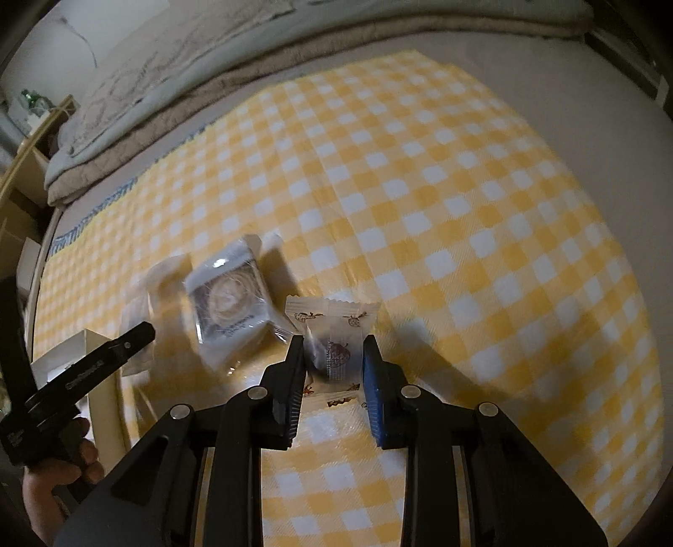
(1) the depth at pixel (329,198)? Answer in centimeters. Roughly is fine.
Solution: Around 22cm.
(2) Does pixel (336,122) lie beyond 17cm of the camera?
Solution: Yes.
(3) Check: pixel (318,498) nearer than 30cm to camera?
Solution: Yes.
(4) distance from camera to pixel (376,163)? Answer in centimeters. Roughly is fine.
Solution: Around 23cm.
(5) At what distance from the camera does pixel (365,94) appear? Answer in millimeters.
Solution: Around 268mm.
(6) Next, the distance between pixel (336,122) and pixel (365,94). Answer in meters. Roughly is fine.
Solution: Around 0.07m.
